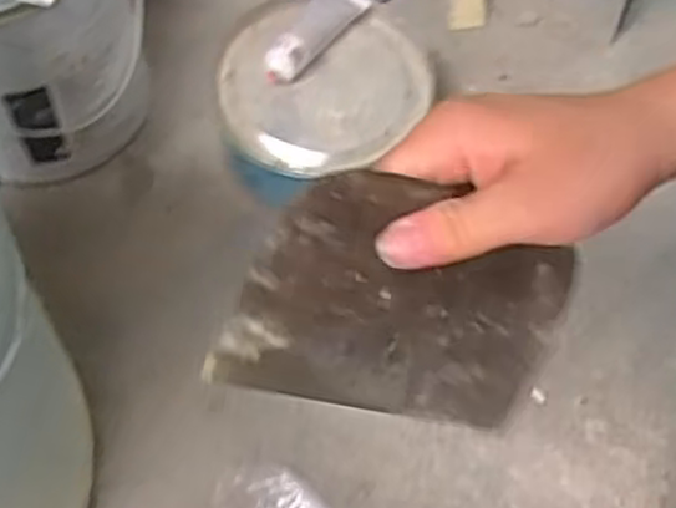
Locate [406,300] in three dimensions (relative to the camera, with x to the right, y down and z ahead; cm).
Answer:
(2.9, 1.9, 41.1)

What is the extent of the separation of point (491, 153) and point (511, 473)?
0.925 ft

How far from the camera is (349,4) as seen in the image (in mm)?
684

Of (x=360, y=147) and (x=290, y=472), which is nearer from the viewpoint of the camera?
(x=290, y=472)

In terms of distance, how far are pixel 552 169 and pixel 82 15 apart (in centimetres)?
36.5

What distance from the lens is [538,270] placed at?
42.9 centimetres

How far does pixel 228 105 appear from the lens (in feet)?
2.15

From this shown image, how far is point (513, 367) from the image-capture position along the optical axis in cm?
45.0

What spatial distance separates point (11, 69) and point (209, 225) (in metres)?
0.17

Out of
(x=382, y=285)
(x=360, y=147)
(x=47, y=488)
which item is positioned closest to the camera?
(x=382, y=285)

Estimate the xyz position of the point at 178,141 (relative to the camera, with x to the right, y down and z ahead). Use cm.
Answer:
(-11.8, -8.4, 70.9)

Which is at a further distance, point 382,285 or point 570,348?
point 570,348

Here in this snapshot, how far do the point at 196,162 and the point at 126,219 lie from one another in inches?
2.55

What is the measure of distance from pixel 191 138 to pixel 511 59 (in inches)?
10.14

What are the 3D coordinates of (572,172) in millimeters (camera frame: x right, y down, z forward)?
(88, -31, 364)

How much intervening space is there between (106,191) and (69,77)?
0.340 feet

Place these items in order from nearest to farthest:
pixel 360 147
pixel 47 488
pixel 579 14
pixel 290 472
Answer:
1. pixel 47 488
2. pixel 290 472
3. pixel 360 147
4. pixel 579 14

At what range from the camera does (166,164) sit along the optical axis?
0.70 meters

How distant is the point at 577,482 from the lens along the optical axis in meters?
0.59

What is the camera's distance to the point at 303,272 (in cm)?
38.3

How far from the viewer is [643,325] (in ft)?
2.10

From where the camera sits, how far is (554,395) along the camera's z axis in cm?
61.6

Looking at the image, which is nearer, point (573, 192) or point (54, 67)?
point (573, 192)
